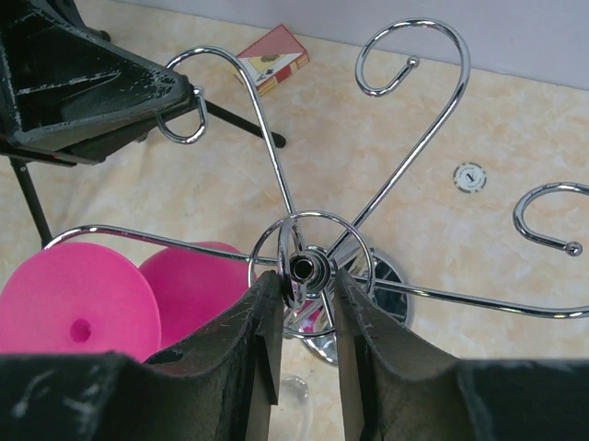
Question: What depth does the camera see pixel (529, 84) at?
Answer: around 50.5 cm

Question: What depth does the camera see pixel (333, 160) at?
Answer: around 53.1 cm

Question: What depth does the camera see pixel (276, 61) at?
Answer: around 56.1 cm

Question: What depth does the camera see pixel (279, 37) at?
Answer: around 56.9 cm

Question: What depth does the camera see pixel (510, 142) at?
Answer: around 49.1 cm

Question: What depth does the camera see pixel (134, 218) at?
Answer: around 56.6 cm

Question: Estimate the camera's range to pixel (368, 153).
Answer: around 52.4 cm

